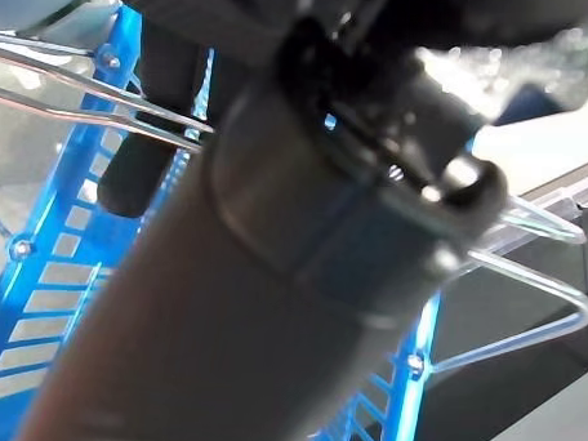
Question: is the camera less than 300 mm away from the spot at pixel (449,328)
Answer: Nope

Question: Could you estimate how far the spot at pixel (571,209) is from the camera? (Unit: mm) No need to be exact.
Answer: 565 mm

Question: Roughly how far is the spot at pixel (119,232) from the spot at pixel (467,383) in the actual scene? (Unit: mm) No need to be exact.
Answer: 508 mm

Question: If I'm looking through this camera, how far away is the spot at pixel (13,212)? (Unit: mm) No need to be exact.
Answer: 448 mm

Question: how far between the spot at pixel (468,285) and the spot at pixel (571,209)
(Unit: mm) No need to be exact.
Answer: 218 mm

Question: Determine the distance from the spot at pixel (470,329) to the spot at pixel (13,212). (Unit: mm) No need to be exact.
Answer: 587 mm

